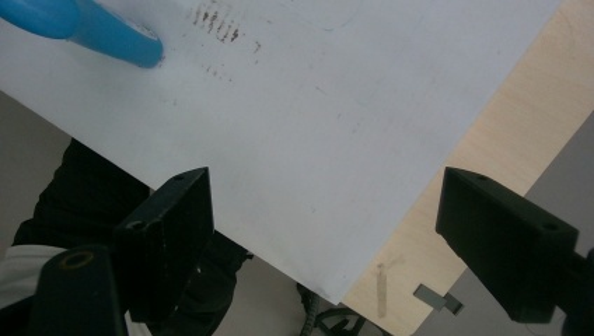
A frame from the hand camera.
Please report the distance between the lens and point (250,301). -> That's 122.0 centimeters.
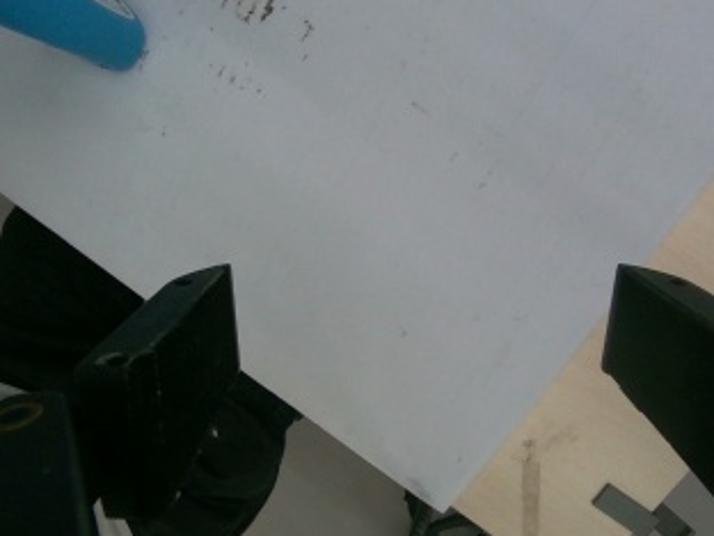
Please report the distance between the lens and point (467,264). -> That's 34.3 centimeters.
